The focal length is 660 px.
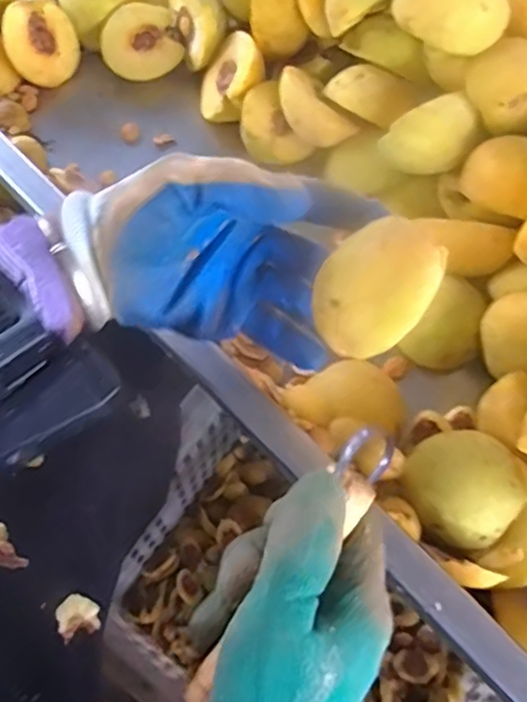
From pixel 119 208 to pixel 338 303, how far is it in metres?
0.108

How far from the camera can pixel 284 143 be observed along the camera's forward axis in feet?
1.603

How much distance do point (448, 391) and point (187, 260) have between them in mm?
217

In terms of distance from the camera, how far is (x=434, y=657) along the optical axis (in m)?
0.666

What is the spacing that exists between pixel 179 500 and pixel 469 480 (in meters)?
0.350

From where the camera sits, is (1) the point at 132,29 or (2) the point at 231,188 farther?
(1) the point at 132,29

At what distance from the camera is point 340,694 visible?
0.243 metres

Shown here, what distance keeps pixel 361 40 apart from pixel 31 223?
27.3 centimetres

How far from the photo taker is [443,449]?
0.357m

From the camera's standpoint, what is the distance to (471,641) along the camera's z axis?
319mm

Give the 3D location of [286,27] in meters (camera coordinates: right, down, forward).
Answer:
(0.018, -0.245, 0.483)

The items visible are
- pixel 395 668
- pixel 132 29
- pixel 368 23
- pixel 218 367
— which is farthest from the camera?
pixel 395 668

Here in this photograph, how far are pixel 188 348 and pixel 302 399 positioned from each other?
0.075 meters

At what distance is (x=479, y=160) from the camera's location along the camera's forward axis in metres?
0.408

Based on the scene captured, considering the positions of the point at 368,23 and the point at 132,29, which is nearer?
the point at 368,23

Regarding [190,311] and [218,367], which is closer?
[190,311]

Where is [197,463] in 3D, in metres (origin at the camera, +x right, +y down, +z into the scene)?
(-0.064, 0.107, 0.631)

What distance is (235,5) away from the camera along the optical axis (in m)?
0.495

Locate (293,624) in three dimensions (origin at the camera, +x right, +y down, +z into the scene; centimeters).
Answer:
(1.0, 9.7, 24.2)

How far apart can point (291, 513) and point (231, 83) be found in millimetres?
359

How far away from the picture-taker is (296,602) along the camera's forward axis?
246mm

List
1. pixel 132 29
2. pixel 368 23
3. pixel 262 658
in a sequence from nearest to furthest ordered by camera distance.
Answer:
pixel 262 658
pixel 368 23
pixel 132 29

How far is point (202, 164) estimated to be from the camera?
0.281 meters
